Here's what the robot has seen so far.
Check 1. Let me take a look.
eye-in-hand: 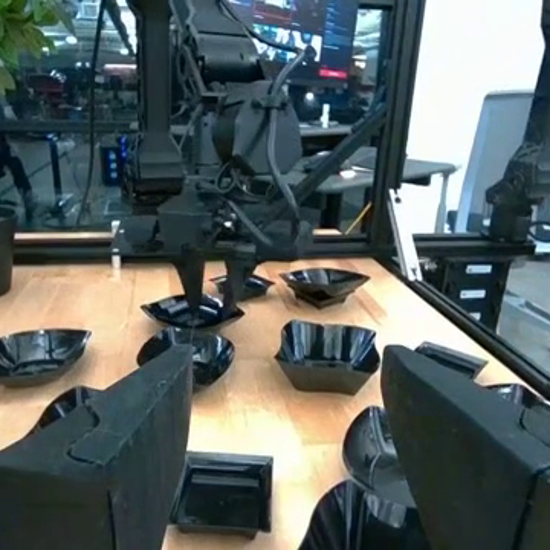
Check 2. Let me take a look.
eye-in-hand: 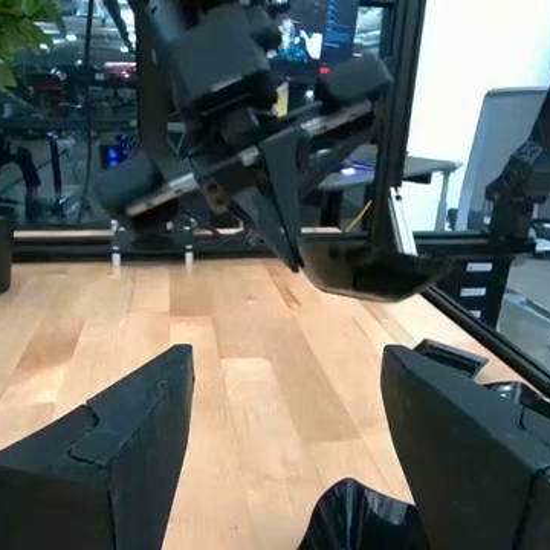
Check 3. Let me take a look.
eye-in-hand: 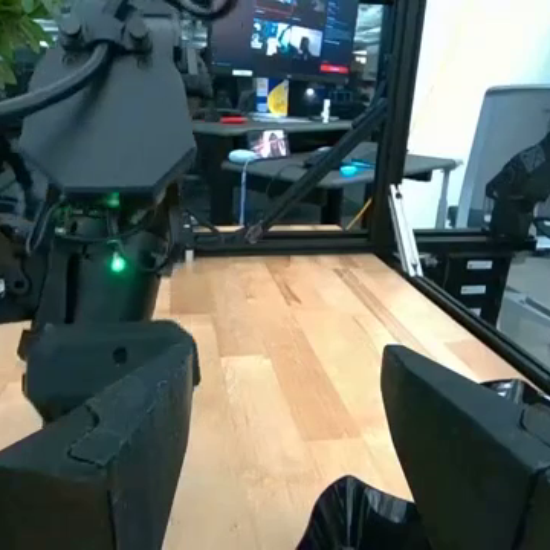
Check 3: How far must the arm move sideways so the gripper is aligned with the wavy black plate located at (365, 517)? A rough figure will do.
Just about 5cm right.
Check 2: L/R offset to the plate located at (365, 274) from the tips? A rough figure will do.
Around 5cm right.
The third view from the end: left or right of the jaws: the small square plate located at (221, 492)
Should be left.
